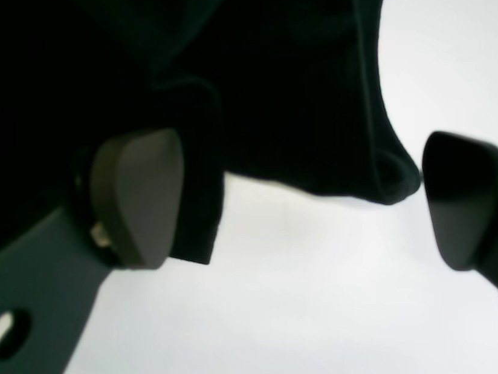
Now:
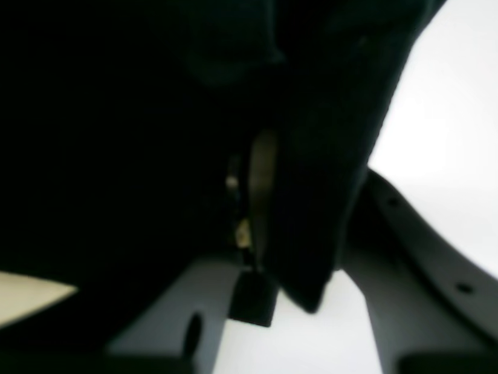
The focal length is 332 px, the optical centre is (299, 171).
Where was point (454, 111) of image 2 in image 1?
[398, 104]
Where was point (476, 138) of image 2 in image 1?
[413, 122]
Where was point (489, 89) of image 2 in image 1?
[422, 90]
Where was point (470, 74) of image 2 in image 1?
[409, 79]
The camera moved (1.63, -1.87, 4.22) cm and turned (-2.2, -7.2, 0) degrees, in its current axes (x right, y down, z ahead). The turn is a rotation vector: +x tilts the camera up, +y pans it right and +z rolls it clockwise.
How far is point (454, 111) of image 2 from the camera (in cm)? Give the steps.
Match in image 1: (398, 104)
Lens distortion: small
With the camera's turn undone = (398, 104) rotated by (2.2, 7.2, 0) degrees = (447, 87)
Shift in y = 87 - 111 = -24 px
Pixels from centre = 87 - 171 = -84 px
Depth = (focal length · move down - pixels from centre · move ahead) / shift = (332 · (-1.87) - (-84) · 4.22) / (-24) = (-620.84 - (-354.48)) / (-24) = -266.36 / (-24) = 11.1 cm
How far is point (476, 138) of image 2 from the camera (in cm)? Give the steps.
Match in image 1: (413, 122)
Lens distortion: small
With the camera's turn undone = (413, 122) rotated by (2.2, 7.2, 0) degrees = (463, 106)
Shift in y = 106 - 138 = -32 px
Pixels from centre = 106 - 171 = -65 px
Depth = (focal length · move down - pixels from centre · move ahead) / shift = (332 · (-1.87) - (-65) · 4.22) / (-32) = (-620.84 - (-274.3)) / (-32) = -346.54 / (-32) = 10.8 cm
